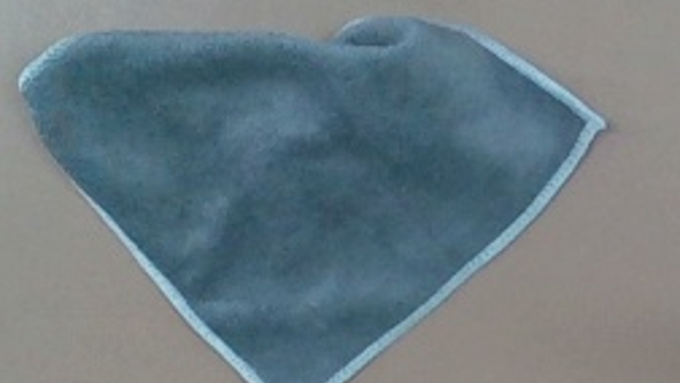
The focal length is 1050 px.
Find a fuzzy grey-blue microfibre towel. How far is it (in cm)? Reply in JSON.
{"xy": [306, 190], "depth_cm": 55.6}
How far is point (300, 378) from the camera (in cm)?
58.1
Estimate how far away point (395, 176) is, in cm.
55.5
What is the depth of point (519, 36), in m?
0.546
